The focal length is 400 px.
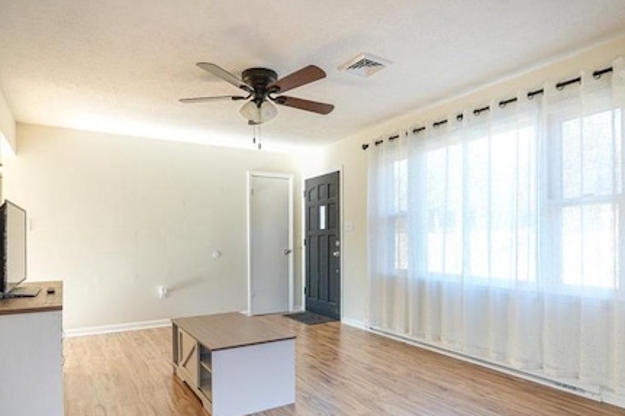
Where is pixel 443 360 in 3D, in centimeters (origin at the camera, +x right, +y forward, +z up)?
(125, 368, -146)

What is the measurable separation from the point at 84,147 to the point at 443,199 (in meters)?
4.26

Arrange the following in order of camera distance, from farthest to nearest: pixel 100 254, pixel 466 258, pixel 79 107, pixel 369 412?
pixel 100 254 > pixel 79 107 > pixel 466 258 > pixel 369 412

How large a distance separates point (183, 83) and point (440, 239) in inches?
108

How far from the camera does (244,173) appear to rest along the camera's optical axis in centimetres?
608

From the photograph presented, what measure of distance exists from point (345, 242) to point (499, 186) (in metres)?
2.41

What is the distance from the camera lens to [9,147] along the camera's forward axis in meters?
4.37

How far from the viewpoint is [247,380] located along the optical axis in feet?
8.53

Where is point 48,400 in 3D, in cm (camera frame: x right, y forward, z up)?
(-141, 213, -104)

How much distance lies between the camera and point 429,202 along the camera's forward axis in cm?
406

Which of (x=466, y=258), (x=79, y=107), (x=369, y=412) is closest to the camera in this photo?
(x=369, y=412)

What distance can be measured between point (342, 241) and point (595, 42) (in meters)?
3.43

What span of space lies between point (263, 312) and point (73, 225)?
2768 mm

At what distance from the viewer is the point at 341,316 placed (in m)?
5.42

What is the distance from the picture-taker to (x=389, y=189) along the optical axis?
4.63 m

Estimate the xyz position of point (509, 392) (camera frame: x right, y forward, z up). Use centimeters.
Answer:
(149, 288, -140)

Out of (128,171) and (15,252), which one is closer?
(15,252)

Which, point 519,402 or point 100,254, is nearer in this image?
point 519,402

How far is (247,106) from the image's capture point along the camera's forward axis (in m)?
3.17

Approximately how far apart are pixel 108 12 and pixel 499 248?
3262mm

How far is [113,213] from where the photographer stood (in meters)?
5.21

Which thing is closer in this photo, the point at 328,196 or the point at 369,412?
the point at 369,412

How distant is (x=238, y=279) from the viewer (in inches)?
233
